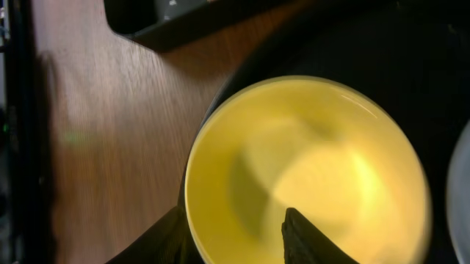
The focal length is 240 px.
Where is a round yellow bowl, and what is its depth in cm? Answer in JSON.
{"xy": [331, 169], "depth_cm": 15.7}
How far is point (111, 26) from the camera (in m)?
0.182
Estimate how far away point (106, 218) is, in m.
0.208
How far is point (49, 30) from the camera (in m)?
0.264
